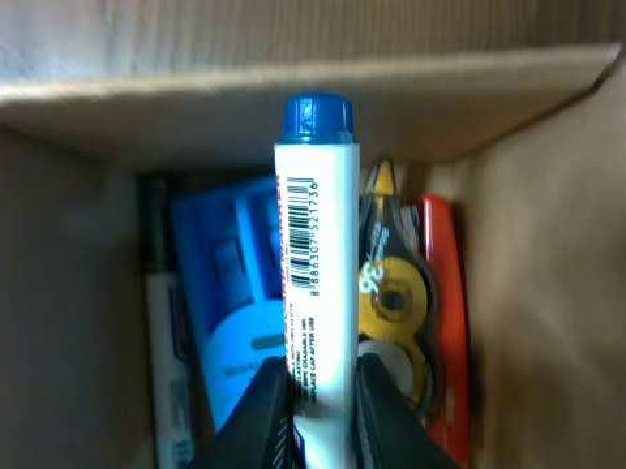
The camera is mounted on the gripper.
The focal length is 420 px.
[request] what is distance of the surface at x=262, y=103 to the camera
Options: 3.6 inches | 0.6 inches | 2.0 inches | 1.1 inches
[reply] 3.6 inches
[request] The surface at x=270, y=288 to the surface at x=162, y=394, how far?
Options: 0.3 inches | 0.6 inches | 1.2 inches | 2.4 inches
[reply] 2.4 inches
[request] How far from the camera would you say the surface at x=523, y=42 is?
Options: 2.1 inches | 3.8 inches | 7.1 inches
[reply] 7.1 inches
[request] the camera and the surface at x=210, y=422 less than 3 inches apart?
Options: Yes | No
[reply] No
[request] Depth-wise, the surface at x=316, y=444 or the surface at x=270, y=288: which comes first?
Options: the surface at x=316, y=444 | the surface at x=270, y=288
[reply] the surface at x=316, y=444
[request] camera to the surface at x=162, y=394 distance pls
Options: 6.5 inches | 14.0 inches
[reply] 6.5 inches
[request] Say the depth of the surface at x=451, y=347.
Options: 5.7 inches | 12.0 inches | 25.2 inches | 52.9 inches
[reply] 5.7 inches
